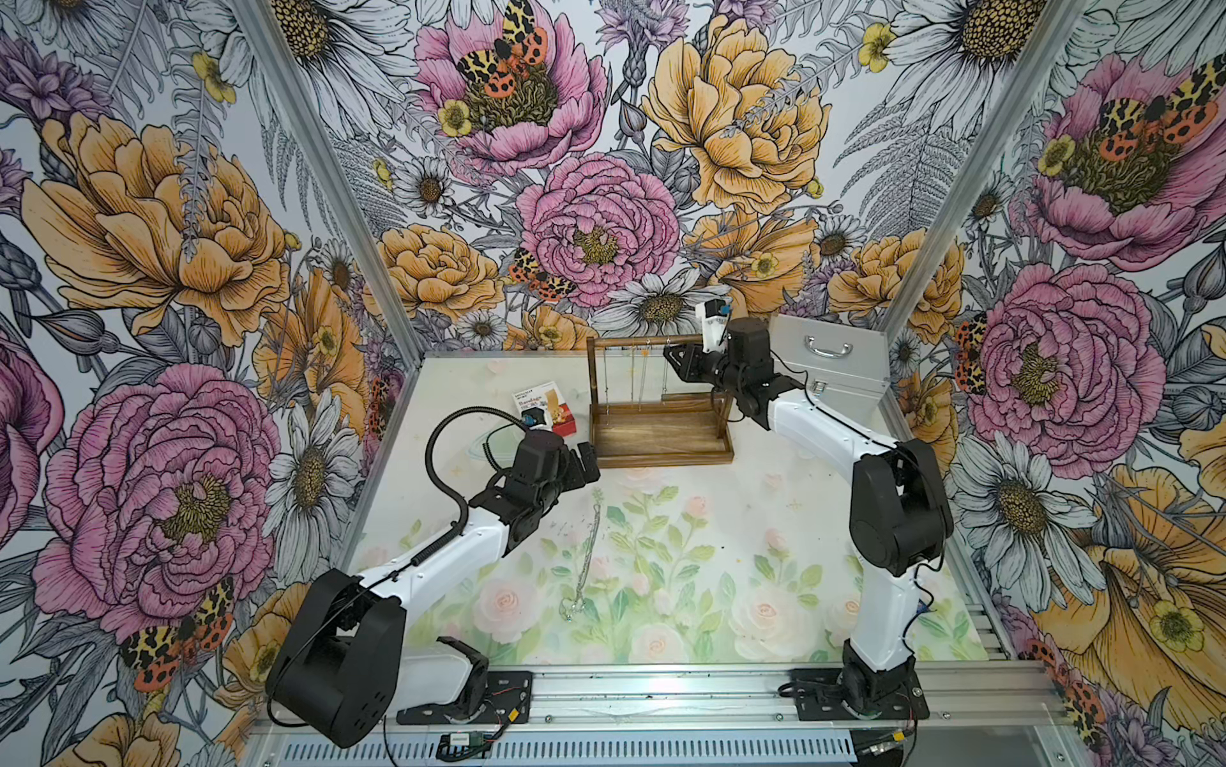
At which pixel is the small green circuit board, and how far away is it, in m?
(451, 744), 0.731 m
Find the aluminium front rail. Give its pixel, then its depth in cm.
(663, 716), 75.2 cm
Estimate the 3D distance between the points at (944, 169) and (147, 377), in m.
1.289
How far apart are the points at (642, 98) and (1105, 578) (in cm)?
101.7
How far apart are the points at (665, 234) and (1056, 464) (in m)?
0.791
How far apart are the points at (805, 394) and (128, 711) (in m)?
0.905
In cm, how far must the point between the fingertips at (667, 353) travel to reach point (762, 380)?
24.0
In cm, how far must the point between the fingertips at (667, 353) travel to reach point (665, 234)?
27.8
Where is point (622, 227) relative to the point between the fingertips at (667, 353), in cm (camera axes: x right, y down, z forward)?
-8.6, -26.9, 8.0
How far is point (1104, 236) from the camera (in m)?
0.680
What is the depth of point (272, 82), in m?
0.771
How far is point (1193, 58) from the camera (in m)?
0.573
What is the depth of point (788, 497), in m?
0.985
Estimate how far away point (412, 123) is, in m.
0.856
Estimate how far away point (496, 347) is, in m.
1.270
